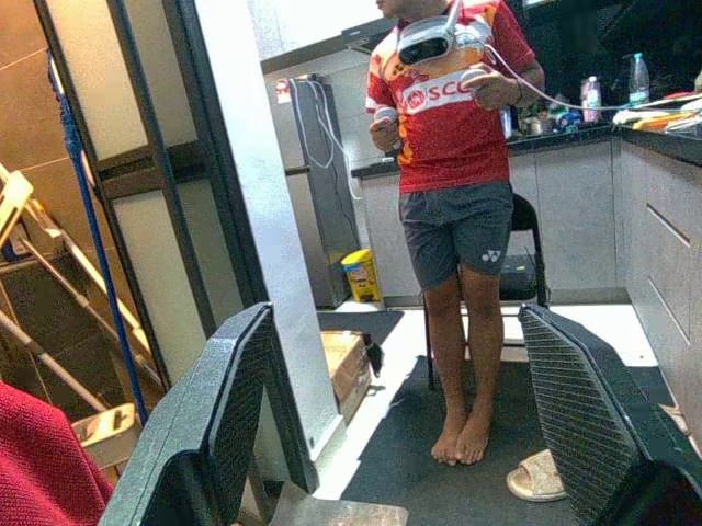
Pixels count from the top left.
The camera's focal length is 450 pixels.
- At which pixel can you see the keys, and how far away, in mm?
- No keys in view.
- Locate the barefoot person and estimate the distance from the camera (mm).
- (461, 166), 1201 mm
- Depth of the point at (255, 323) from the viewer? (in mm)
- 98 mm.
